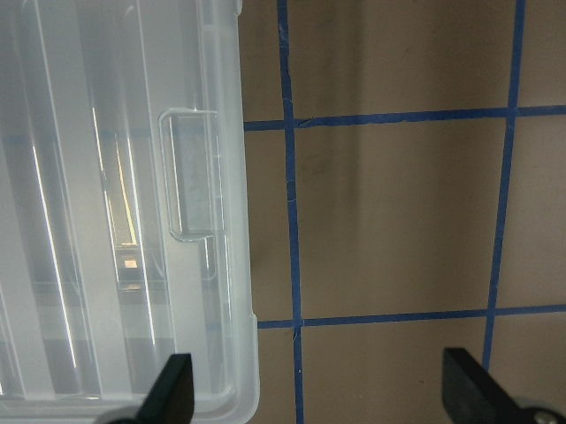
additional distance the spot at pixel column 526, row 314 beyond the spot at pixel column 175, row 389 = 0.383m
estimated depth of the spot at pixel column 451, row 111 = 0.436m
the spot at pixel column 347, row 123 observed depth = 0.437m
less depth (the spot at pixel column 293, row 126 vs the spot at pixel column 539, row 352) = the spot at pixel column 293, row 126
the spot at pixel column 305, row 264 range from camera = 0.481m
